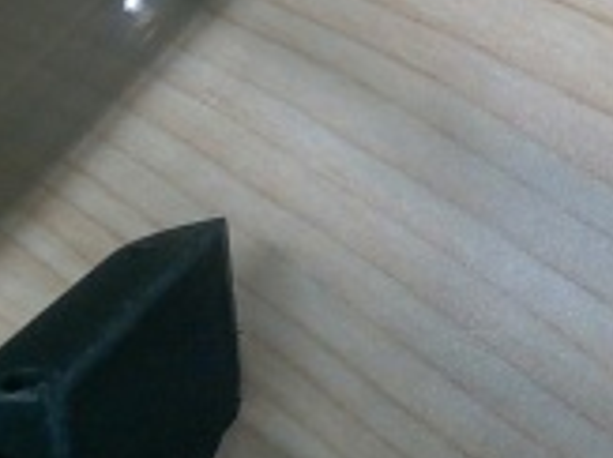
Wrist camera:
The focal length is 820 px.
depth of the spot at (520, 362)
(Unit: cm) 10 centimetres
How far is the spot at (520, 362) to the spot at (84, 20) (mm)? 88 millimetres
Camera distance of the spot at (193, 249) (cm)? 8 centimetres
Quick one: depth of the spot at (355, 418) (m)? 0.10 metres
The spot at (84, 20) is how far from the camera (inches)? 5 inches
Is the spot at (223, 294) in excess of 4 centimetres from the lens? yes
